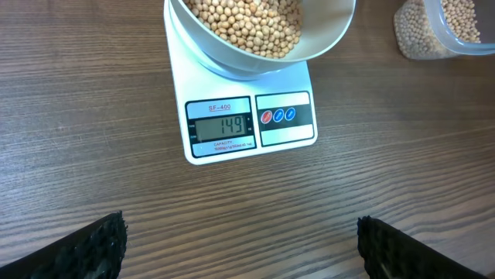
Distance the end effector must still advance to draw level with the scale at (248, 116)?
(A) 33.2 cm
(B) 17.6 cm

B

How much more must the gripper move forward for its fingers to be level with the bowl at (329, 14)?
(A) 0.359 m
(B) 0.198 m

B

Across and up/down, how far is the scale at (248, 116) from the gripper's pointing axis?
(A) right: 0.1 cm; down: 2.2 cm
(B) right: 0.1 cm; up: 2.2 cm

A

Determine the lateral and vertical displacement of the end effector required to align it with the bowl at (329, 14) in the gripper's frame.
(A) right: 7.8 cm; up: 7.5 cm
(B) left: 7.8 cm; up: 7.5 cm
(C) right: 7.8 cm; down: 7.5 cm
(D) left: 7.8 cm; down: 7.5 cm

A

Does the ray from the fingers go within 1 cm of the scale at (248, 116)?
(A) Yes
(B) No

B

